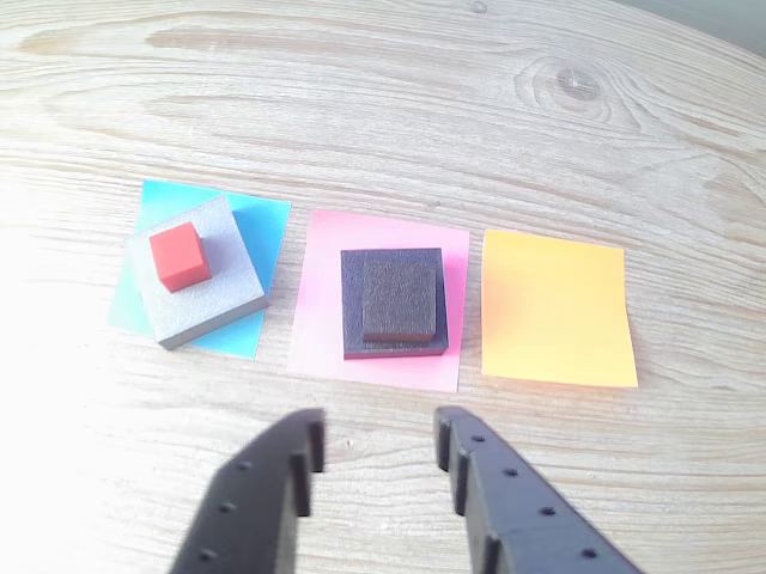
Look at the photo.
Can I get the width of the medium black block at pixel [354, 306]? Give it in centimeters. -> It measures about 6 cm.
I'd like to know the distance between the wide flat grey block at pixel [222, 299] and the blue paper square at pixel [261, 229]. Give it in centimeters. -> Approximately 6 cm.
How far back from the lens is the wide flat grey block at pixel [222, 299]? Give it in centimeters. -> 32 cm from the camera.
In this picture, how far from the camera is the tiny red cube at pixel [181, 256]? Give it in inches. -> I'd estimate 12 in.
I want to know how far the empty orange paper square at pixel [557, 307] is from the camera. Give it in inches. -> I'd say 14 in.
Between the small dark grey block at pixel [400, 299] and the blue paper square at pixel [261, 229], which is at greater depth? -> I'd go with the blue paper square.
